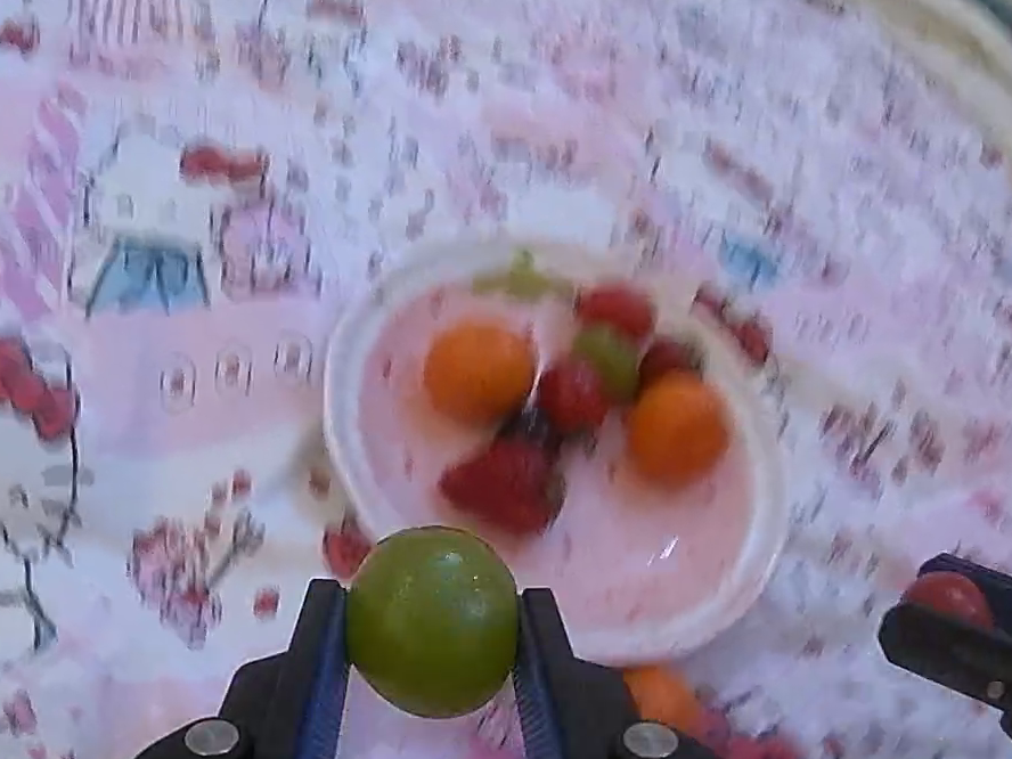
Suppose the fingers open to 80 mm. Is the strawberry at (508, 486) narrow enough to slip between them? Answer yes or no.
yes

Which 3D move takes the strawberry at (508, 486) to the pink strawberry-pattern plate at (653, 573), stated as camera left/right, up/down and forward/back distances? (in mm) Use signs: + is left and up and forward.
[-61, -37, 17]

